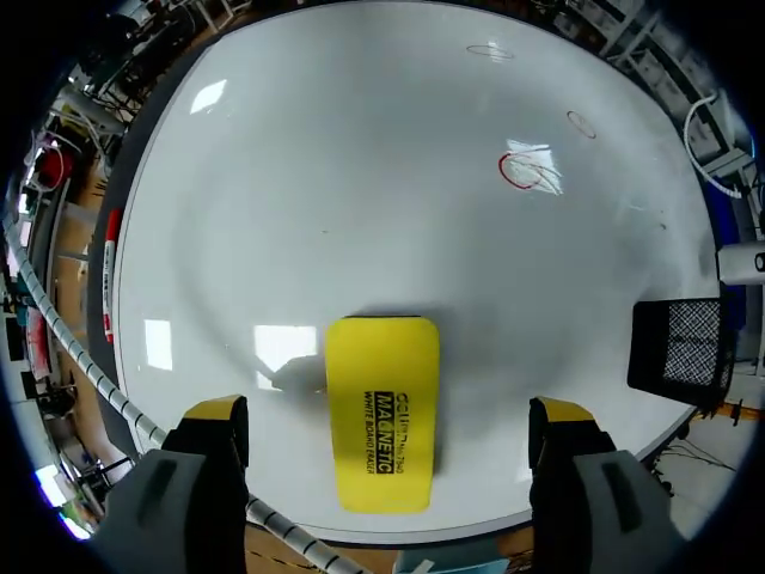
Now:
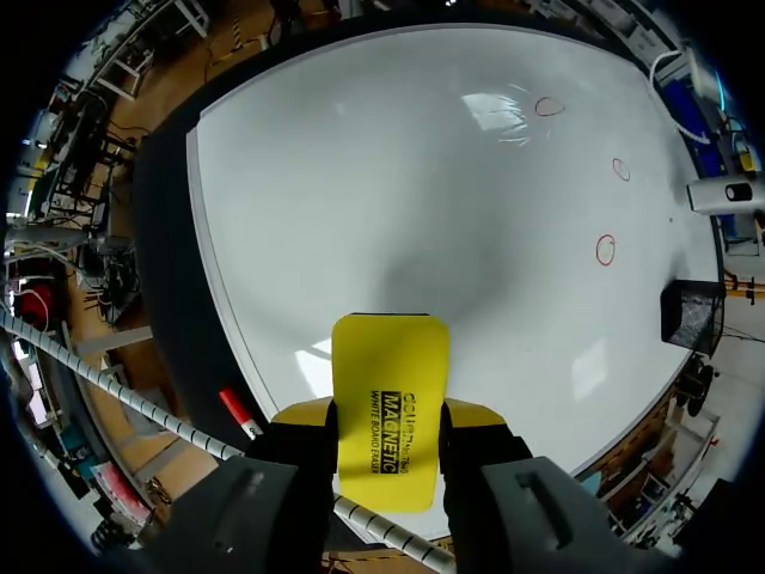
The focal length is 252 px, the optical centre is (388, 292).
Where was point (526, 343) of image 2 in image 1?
[324, 221]
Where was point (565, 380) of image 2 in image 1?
hidden
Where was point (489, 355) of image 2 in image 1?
[270, 217]
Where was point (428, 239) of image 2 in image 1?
[278, 104]
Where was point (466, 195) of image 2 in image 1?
[333, 79]
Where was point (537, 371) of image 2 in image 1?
[330, 273]
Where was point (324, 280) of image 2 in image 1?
[201, 129]
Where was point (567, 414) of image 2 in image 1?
hidden
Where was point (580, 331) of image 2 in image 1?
[435, 250]
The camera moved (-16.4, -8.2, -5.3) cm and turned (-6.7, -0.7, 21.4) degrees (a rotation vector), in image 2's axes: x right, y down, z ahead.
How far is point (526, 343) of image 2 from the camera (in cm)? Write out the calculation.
In image 1: (324, 221)
Lens distortion: too large to triangulate
Depth ≈ 18.3 cm
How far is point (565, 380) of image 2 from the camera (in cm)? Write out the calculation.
In image 1: hidden, so can't triangulate
Depth ≈ 18.5 cm
